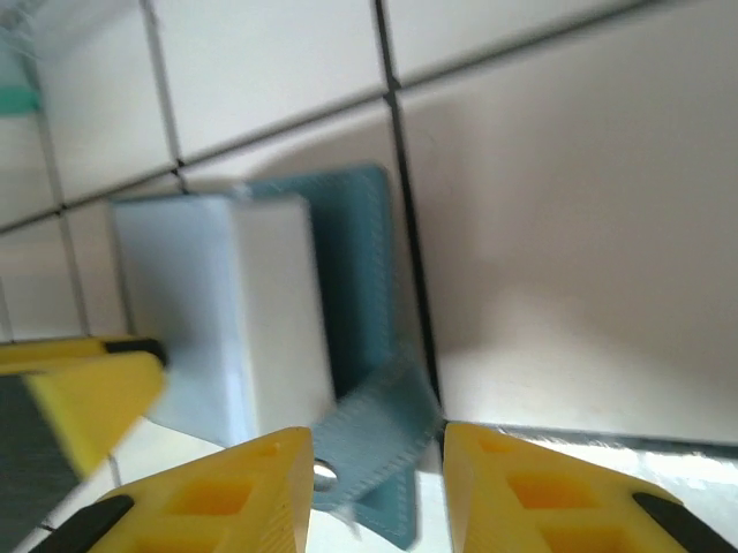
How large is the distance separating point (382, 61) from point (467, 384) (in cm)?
9.6

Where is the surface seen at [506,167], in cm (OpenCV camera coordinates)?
(3.6, -2.9, 11.7)

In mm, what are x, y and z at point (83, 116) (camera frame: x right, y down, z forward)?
(-135, -78, 213)

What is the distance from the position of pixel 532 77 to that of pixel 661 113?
3.0 centimetres

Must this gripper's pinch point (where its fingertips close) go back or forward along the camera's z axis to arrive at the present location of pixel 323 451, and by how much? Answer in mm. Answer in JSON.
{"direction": "forward", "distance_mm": 24}

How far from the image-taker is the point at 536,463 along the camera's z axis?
0.07m

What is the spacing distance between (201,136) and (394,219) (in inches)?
3.51

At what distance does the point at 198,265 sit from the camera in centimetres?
16.3

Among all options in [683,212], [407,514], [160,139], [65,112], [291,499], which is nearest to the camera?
[291,499]

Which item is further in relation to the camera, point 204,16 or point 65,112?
point 65,112

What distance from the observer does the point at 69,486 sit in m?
0.13

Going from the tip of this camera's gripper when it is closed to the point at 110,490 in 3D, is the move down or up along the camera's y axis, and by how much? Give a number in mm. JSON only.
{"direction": "down", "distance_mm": 84}

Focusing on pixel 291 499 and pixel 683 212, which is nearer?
pixel 291 499

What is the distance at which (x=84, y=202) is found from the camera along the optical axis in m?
0.22

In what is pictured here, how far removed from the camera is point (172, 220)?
167mm

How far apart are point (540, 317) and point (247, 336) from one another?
0.09 meters

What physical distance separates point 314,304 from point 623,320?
0.265ft

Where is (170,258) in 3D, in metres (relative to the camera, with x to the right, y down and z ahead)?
(-0.076, -0.009, 0.173)

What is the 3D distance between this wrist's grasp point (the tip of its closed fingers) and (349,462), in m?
0.03

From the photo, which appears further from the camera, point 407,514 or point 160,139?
point 160,139

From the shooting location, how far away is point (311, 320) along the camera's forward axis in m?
0.13

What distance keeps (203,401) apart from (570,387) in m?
0.13

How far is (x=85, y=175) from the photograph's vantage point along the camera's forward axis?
0.22 meters

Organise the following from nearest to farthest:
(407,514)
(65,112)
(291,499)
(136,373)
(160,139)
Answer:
(291,499), (407,514), (136,373), (160,139), (65,112)

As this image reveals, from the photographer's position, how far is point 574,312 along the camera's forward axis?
0.373 feet

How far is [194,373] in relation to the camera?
176mm

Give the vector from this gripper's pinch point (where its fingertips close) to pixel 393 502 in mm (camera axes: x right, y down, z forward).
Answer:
(5, 24, 27)
